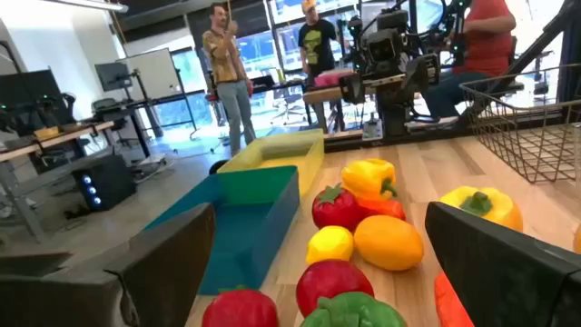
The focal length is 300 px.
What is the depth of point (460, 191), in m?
0.32
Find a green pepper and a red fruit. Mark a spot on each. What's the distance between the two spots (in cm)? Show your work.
Green pepper: at (351, 310), depth: about 20.3 cm
Red fruit: at (331, 277), depth: about 25.8 cm
Gap across the image: about 0.7 cm
Depth gap = 25.8 - 20.3 = 5.5 cm
Distance = sqrt(gap across the image^2 + depth gap^2) = sqrt(0.7^2 + 5.5^2) = 5.5 cm
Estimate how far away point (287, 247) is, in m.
0.42
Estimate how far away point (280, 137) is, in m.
0.80
